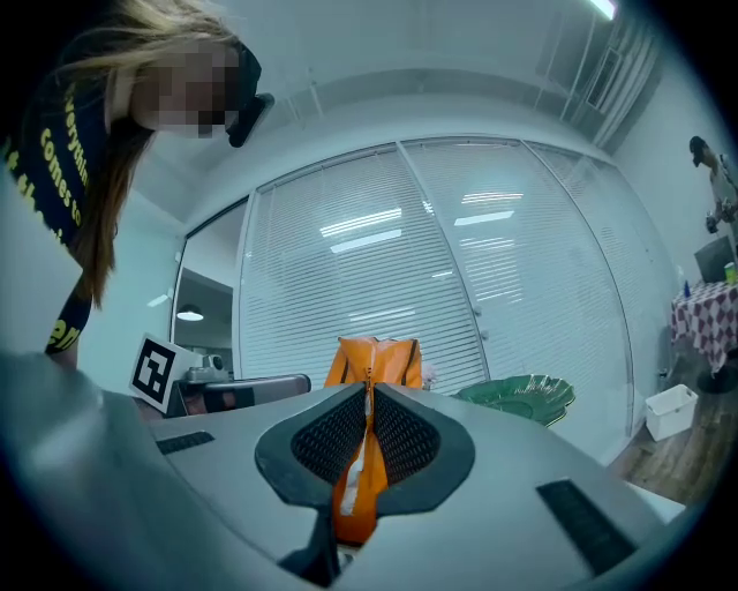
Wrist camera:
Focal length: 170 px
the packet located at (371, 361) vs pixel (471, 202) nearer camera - the packet located at (371, 361)
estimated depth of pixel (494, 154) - 85.3 cm
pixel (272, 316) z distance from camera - 75.4 cm
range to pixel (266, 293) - 79.4 cm
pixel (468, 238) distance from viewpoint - 72.4 cm
